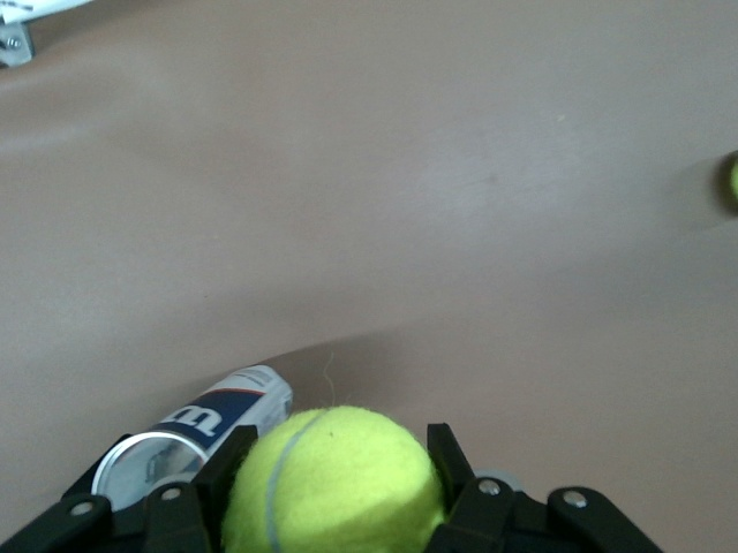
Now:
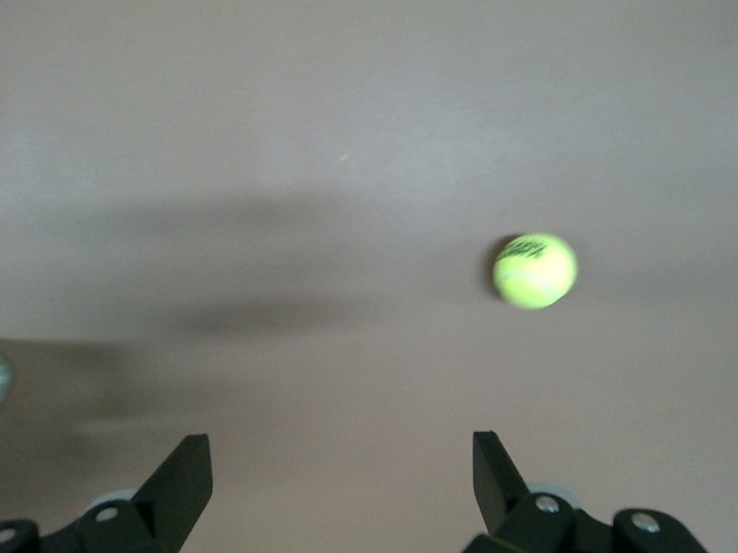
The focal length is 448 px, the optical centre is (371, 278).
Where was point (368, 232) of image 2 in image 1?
[596, 182]
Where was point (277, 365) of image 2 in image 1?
[537, 331]
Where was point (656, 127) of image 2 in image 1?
out of view
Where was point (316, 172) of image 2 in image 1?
[539, 138]
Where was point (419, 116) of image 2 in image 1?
[620, 66]
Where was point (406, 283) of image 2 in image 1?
[642, 222]
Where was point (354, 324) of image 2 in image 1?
[602, 273]
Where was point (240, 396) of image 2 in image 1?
[507, 370]
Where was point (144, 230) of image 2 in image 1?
[395, 228]
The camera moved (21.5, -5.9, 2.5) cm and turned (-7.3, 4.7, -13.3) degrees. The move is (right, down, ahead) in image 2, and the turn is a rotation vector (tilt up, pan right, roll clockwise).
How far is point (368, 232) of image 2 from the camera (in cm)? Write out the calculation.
In image 1: (596, 182)
Lens distortion: small
Corrected for the turn = (596, 182) rotated by (7.3, -4.7, 13.3) degrees = (580, 176)
Disparity in x = 580 − 368 = 212 px
Pixels from centre = 580 − 371 = 209 px
Depth = (focal length × move right − pixels from centre × move ahead) ÷ disparity = (448 × 21.5 − 209 × 2.5) ÷ 212 = (9632 − 522.5) ÷ 212 = 9109.5 ÷ 212 = 43.0 cm
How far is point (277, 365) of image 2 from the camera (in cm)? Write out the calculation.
In image 1: (537, 331)
Lens distortion: small
Corrected for the turn = (537, 331) rotated by (7.3, -4.7, 13.3) degrees = (486, 305)
Disparity in x = 486 − 277 = 209 px
Pixels from centre = 486 − 371 = 115 px
Depth = (focal length × move right − pixels from centre × move ahead) ÷ disparity = (448 × 21.5 − 115 × 2.5) ÷ 209 = (9632 − 287.5) ÷ 209 = 9344.5 ÷ 209 = 44.7 cm
